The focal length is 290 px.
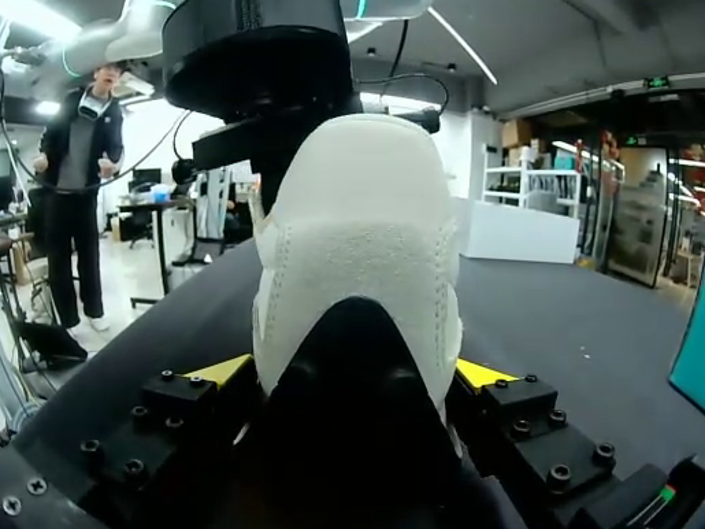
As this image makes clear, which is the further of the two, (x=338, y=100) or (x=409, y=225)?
(x=338, y=100)

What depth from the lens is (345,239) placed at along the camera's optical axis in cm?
7.5

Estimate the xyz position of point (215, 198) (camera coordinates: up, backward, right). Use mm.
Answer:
(496, -1973, -1031)

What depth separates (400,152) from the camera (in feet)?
0.250

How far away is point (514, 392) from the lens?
0.069m

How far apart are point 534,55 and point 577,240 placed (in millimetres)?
4362

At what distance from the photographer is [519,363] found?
0.164m

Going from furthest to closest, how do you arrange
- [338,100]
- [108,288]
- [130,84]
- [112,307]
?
[130,84] → [108,288] → [112,307] → [338,100]

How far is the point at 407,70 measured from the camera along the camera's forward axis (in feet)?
13.725

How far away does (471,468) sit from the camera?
9.0 cm

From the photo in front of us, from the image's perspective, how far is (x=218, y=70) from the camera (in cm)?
6.4

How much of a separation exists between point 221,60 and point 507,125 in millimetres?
5592

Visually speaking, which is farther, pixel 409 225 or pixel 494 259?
pixel 494 259

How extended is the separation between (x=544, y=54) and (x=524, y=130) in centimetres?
149.5

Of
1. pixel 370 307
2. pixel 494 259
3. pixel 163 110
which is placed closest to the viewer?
pixel 370 307

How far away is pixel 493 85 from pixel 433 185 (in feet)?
18.663

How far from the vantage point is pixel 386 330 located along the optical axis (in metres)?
0.071

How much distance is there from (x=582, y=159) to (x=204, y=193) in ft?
12.700

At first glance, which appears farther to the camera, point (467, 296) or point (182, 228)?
point (182, 228)

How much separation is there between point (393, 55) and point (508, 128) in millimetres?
2376

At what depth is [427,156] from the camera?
78 mm

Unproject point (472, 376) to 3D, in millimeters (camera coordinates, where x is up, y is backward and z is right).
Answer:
(-39, -89, 42)

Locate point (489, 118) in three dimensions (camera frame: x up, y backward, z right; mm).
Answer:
(2701, -4474, 2554)
